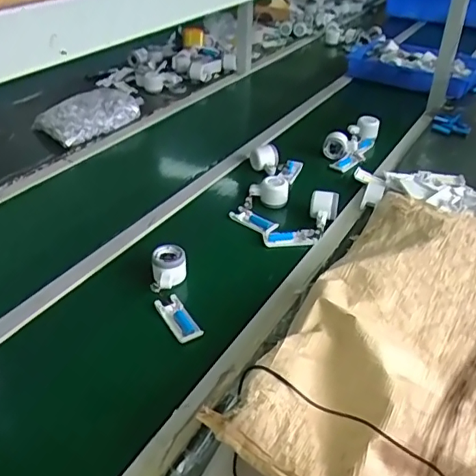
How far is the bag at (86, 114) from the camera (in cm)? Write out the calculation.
Edge pixels: (33, 129), (127, 92)
Real span ≈ 27.6 cm
Span in pixels = √((127 - 33)² + (129 - 92)²) = 101 px
Focal length ≈ 510 px
Distance from the camera = focal length · real span / span in pixels = 510 · 27.6 / 101 = 139.4 cm
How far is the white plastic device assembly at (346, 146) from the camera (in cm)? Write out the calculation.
Edge pixels: (323, 153), (380, 122)
Real span ≈ 16.8 cm
Span in pixels = √((380 - 323)² + (153 - 122)²) = 65 px
Distance from the camera = focal length · real span / span in pixels = 510 · 16.8 / 65 = 131.8 cm
